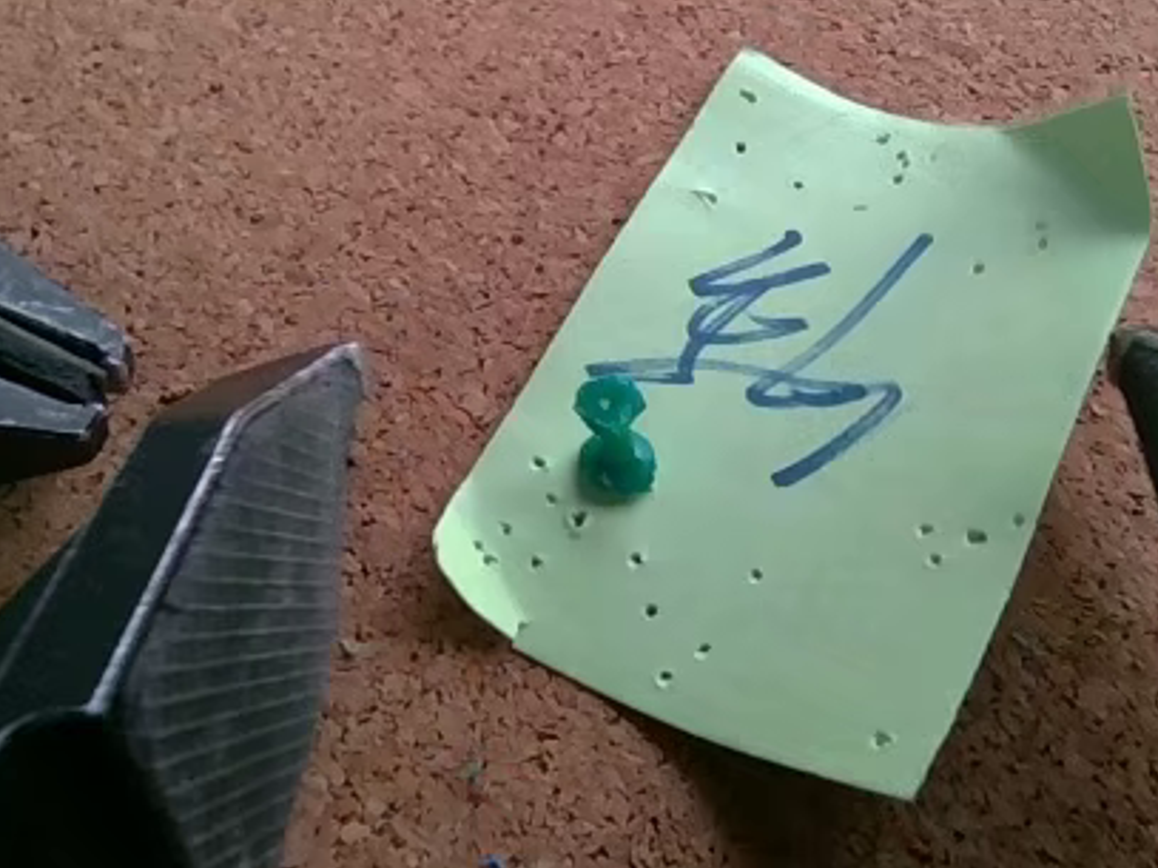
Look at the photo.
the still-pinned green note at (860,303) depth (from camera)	12 centimetres
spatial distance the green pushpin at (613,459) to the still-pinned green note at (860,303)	3 centimetres
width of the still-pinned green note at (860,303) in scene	5 centimetres
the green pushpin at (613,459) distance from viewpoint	11 centimetres
